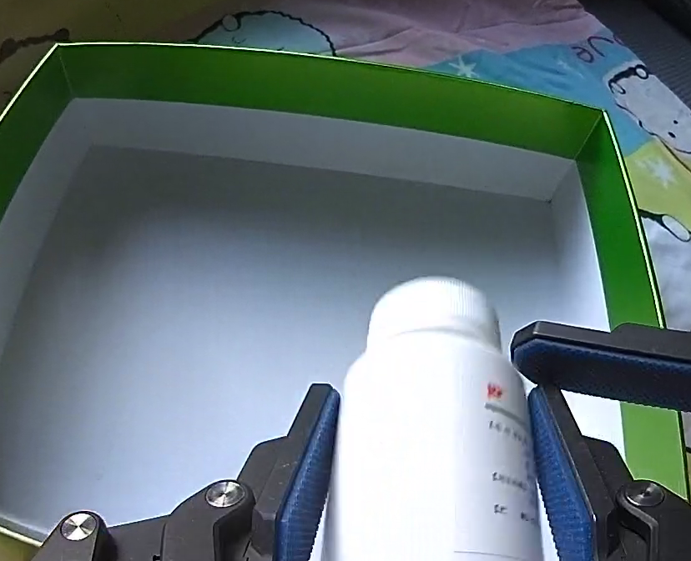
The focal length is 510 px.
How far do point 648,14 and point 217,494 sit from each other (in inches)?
26.04

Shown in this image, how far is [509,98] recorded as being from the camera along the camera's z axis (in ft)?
0.696

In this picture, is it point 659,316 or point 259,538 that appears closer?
point 259,538

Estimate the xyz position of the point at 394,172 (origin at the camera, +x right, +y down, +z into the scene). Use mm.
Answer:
(25, -56, 262)

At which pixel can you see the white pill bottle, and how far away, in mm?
(437, 478), 79 mm

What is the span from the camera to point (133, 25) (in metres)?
0.313

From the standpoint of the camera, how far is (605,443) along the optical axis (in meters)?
0.085

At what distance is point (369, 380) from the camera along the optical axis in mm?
98

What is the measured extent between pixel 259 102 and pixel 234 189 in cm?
4.8

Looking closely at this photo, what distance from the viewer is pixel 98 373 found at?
0.673 feet

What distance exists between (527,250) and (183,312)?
6.68 inches

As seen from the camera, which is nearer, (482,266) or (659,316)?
(659,316)

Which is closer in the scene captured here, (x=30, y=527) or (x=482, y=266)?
(x=30, y=527)

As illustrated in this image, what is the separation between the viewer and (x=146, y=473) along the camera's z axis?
0.186 m

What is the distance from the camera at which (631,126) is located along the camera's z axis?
1.081 feet

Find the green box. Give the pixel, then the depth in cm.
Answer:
[274, 87], 22.3 cm

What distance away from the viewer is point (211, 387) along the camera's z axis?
0.207m

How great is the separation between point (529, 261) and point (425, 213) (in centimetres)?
5.8

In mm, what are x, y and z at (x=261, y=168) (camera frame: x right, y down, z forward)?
(-45, -58, 265)
